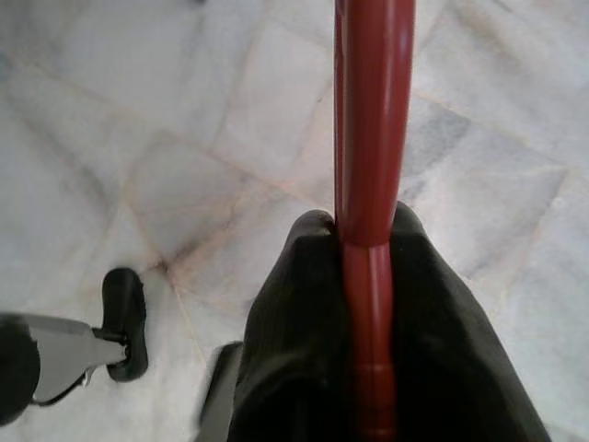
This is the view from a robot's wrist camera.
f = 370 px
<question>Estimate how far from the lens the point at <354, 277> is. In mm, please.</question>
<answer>Its depth is about 63 mm.</answer>
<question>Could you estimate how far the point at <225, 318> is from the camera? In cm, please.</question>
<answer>Close to 63.8 cm.</answer>
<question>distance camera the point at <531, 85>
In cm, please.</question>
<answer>Looks like 63.7 cm.</answer>
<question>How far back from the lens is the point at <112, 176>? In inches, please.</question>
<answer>About 25.8 in from the camera.</answer>
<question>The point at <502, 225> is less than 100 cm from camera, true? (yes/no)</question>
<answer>yes</answer>
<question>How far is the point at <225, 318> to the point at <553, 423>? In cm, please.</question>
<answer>Approximately 57.2 cm.</answer>
